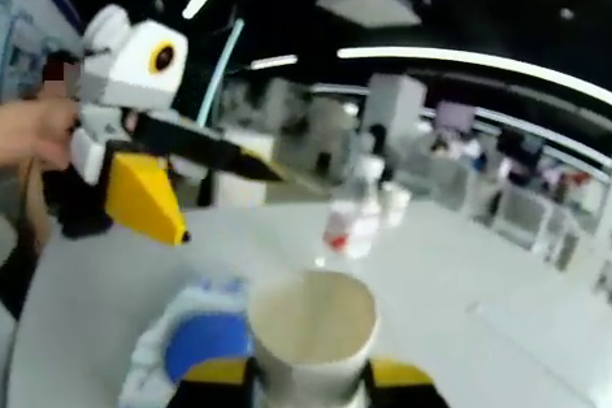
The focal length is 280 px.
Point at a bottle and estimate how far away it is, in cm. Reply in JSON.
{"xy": [354, 221], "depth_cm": 30.5}
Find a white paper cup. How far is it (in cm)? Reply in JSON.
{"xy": [294, 344], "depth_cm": 8.4}
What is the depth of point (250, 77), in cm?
482.8
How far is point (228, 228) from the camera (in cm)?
47.5
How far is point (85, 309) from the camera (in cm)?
22.7
